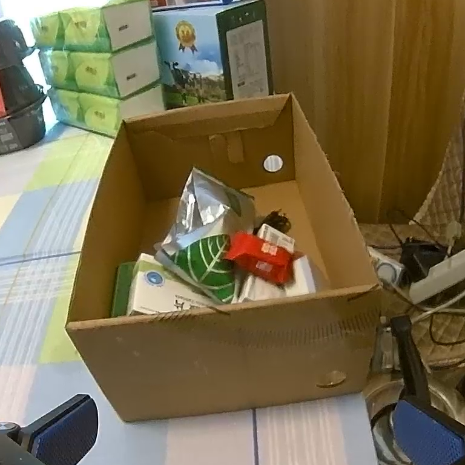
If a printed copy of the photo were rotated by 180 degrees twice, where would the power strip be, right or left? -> Right.
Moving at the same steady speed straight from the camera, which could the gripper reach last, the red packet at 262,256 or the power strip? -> The power strip.
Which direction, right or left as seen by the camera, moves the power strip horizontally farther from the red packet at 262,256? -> Right.
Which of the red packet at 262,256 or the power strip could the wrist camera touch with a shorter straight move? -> The red packet.
